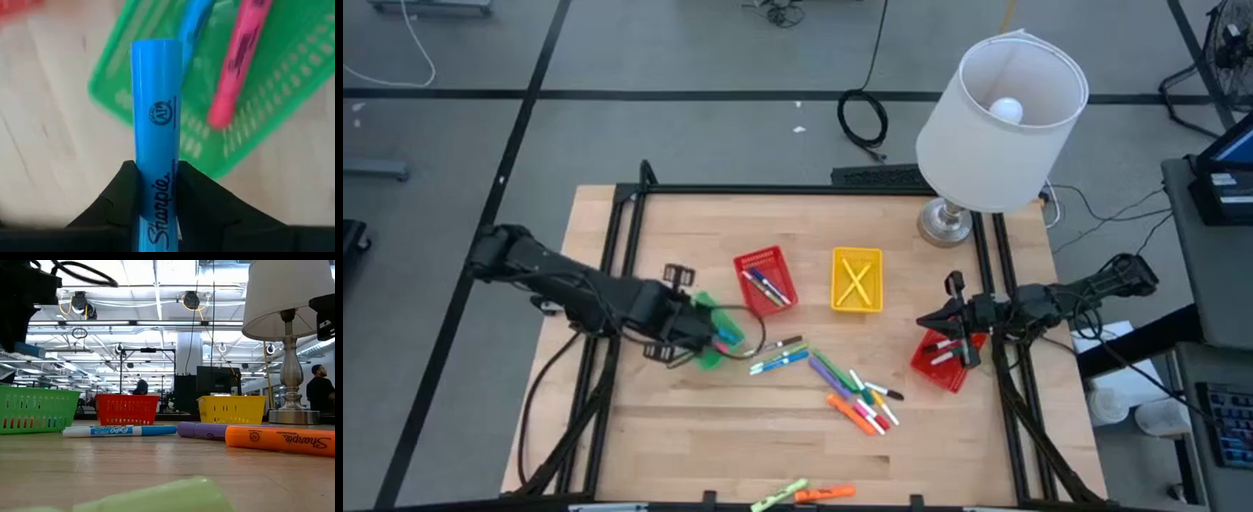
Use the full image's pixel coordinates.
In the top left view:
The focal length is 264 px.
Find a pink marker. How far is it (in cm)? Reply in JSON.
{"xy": [241, 54], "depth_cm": 16.1}
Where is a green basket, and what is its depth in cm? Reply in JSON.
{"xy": [274, 83], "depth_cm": 16.2}
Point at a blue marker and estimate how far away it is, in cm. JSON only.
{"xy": [157, 131], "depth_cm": 8.3}
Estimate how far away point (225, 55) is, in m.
0.183
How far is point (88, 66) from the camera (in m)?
0.232
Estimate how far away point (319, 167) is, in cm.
19.0
